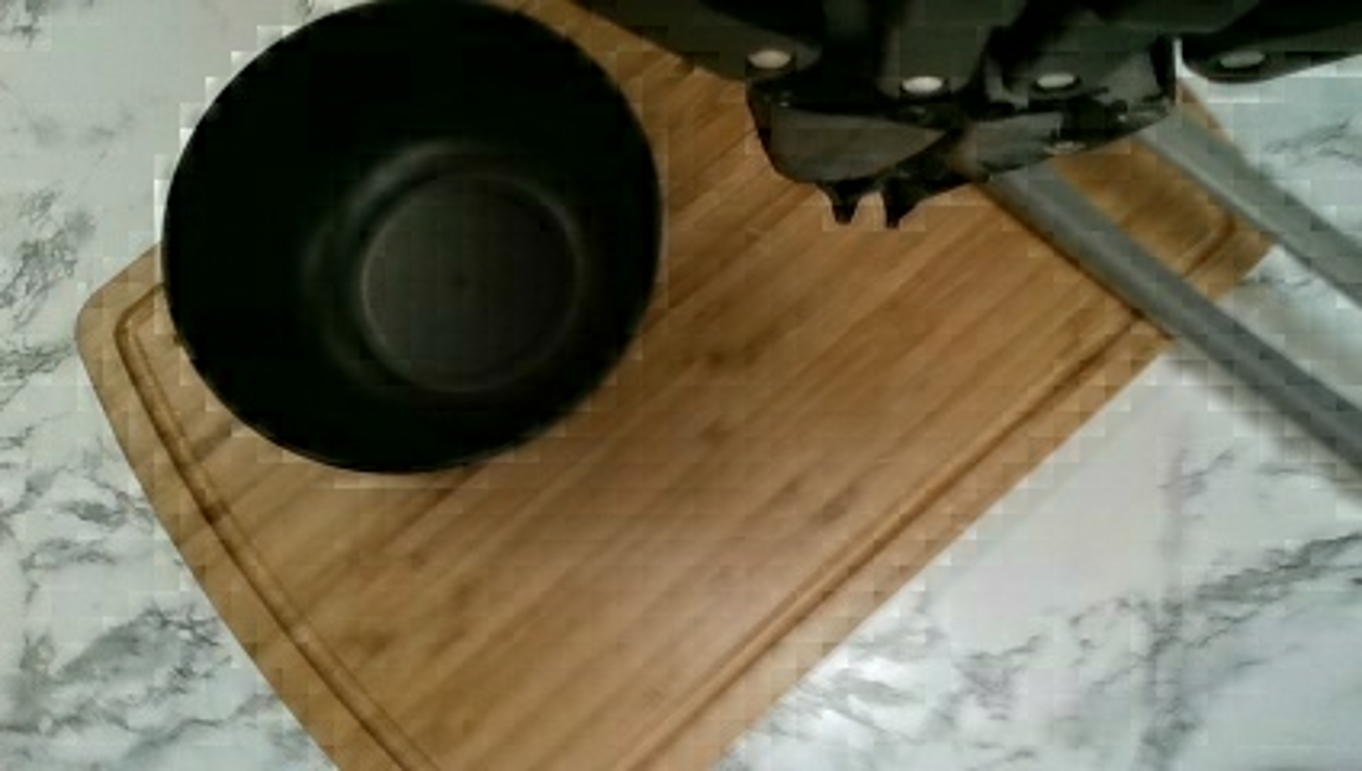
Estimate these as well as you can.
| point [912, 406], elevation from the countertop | 16 mm |
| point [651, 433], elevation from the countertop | 18 mm |
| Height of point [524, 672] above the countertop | 17 mm |
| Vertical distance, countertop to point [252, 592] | 19 mm |
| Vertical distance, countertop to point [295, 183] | 50 mm |
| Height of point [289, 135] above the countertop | 62 mm |
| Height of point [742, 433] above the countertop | 17 mm |
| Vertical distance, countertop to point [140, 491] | 0 mm |
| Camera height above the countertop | 392 mm |
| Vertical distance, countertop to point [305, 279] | 35 mm |
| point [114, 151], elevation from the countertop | 0 mm |
